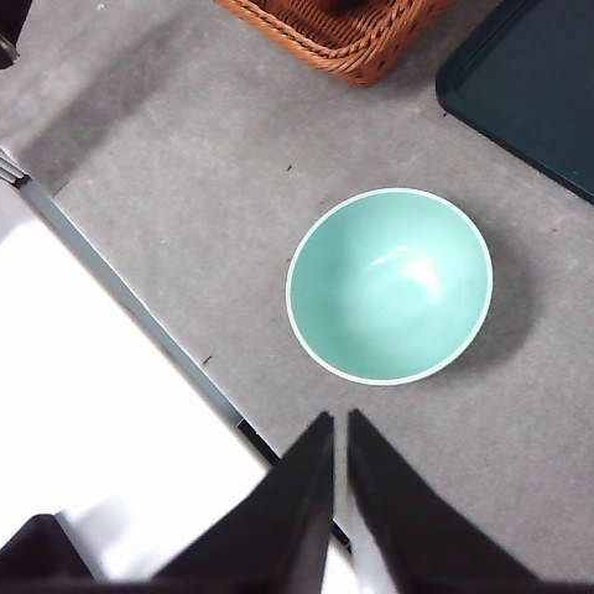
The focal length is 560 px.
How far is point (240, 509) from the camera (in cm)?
8.2
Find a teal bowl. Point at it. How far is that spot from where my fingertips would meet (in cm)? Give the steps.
Where the fingertips would meet: pixel (342, 429), depth ≈ 12.3 cm
Teal bowl: pixel (390, 277), depth ≈ 37.8 cm
Ahead = object depth - fingertip depth = 37.8 - 12.3 = 25.5 cm
Right of the fingertips ≈ 3.5 cm
Down from the fingertips ≈ -4.2 cm
Total distance = √(ahead² + right² + down²) = √(25.5² + 3.5² + (-4.2)²) = 26.1 cm
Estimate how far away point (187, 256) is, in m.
0.429
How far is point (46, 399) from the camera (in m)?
0.421
